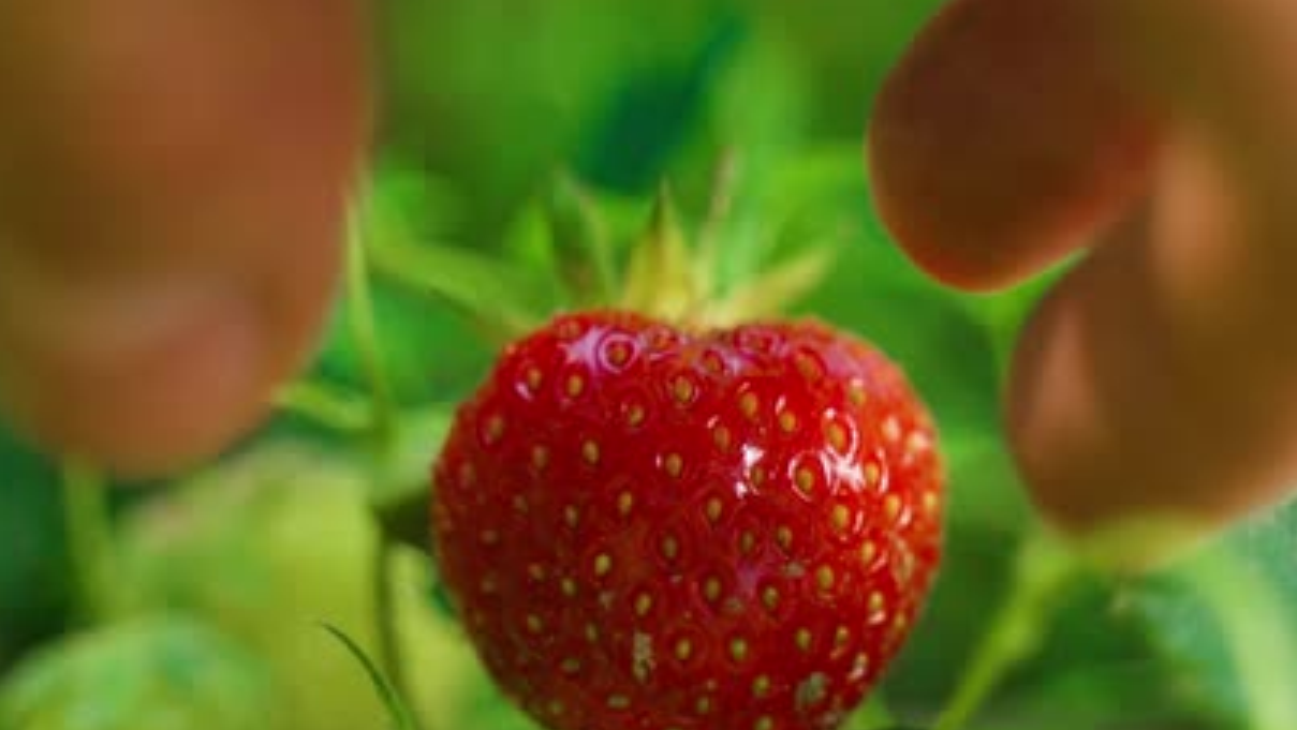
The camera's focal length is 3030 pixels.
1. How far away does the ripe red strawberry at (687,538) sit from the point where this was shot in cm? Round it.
14
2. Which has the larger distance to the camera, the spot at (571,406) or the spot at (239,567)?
spot at (239,567)
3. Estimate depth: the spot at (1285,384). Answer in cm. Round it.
10
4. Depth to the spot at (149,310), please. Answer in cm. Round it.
10
